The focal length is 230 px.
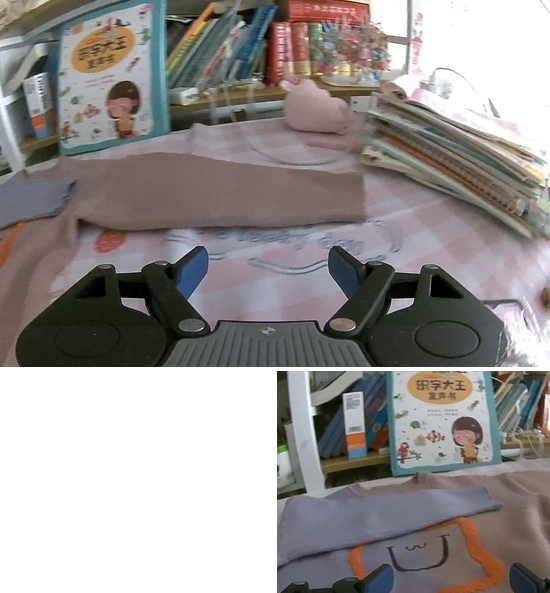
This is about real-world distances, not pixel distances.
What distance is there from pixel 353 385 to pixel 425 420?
0.192 meters

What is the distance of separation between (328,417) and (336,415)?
34mm

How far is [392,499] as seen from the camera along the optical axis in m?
0.350

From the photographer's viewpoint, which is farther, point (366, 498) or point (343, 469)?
point (343, 469)

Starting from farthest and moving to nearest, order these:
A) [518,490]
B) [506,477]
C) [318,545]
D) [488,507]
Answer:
[506,477] > [518,490] > [488,507] > [318,545]

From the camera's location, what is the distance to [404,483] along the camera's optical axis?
0.426 metres

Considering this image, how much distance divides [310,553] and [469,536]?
0.590 feet

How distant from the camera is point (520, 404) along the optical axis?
60.0 cm

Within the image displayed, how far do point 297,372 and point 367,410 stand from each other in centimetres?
19.5

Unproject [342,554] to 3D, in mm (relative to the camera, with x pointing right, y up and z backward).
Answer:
(-79, -75, -236)

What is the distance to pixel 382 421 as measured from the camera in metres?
0.541

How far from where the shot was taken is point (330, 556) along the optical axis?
0.234 meters

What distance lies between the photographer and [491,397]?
504 millimetres

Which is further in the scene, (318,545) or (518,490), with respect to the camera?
(518,490)

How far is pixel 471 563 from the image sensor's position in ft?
0.668

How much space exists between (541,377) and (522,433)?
0.795 feet

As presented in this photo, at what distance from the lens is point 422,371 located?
1.597 feet

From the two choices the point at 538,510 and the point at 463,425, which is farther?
the point at 463,425

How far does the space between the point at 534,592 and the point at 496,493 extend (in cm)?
26.8

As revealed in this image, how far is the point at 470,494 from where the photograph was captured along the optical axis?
13.34 inches

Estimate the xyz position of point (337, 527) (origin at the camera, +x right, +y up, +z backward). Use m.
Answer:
(-0.098, -0.055, -0.283)

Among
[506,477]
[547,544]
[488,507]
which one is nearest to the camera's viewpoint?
[547,544]

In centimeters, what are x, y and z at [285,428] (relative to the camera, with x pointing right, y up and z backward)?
(-30.4, 13.2, -48.3)
